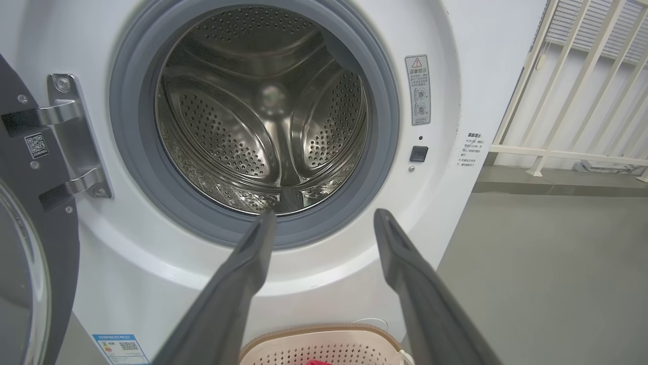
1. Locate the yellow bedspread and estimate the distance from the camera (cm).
No yellow bedspread in view
2. Give a pixel on the hole-dotted steel drum, and its distance along the optical axis in cm.
(228, 127), 64.4 centimeters
3. I want to know how far the spot at (101, 335) is from the camera. (Unit: cm) Just the number.
40.1
